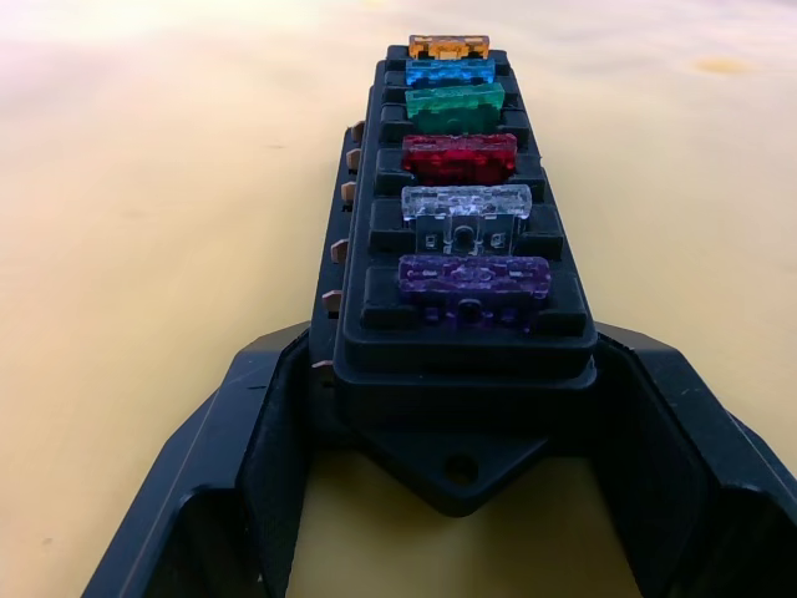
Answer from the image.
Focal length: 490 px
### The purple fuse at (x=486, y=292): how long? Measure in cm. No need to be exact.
approximately 2 centimetres

